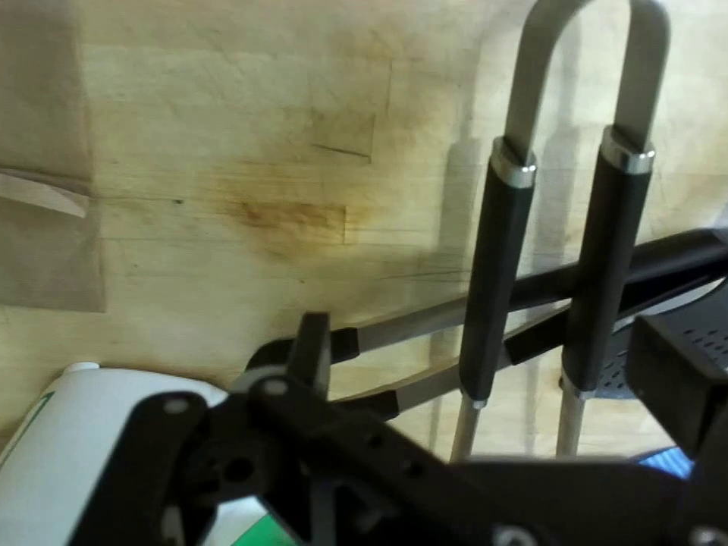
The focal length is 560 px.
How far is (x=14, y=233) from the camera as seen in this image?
0.874 ft

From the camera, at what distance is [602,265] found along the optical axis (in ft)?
0.782

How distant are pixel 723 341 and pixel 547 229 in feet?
0.397

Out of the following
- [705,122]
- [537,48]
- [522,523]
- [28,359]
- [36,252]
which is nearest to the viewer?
[522,523]

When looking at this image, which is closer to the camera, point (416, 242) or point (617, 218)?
point (617, 218)

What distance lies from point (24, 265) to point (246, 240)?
0.111 m

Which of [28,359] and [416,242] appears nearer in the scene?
[416,242]

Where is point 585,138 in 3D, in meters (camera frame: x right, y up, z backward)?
(0.100, 0.061, -0.251)

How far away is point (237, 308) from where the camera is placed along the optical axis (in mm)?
305

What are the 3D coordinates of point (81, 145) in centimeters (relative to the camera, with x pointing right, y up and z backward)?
(-12.2, 5.5, -24.2)

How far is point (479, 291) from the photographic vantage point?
25.0 centimetres

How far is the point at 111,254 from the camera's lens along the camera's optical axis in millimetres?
278

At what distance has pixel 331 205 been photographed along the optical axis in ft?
0.871

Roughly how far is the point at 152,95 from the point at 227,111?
3.1cm

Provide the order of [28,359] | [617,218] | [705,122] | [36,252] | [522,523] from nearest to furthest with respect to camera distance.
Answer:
1. [522,523]
2. [617,218]
3. [705,122]
4. [36,252]
5. [28,359]

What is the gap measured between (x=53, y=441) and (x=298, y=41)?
0.218m

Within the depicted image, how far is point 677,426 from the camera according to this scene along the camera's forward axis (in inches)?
5.25

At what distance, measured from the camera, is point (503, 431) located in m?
0.390

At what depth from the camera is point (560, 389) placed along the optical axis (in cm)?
36.3

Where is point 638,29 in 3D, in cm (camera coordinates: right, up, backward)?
(9.7, 8.7, -19.6)

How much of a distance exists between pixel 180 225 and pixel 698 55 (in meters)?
0.241

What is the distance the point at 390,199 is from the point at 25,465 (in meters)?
0.209
